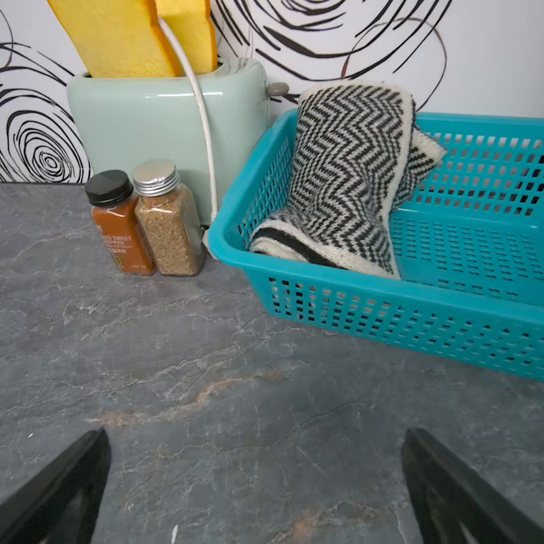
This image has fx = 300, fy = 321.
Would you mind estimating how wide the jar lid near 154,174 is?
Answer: 4.0 centimetres
